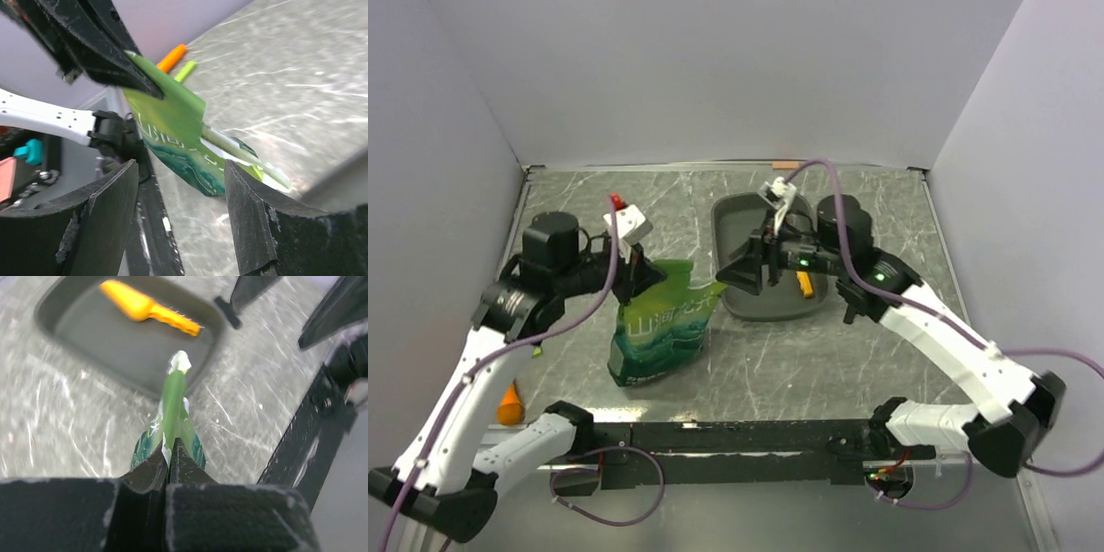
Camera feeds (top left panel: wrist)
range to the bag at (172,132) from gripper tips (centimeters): 12.8
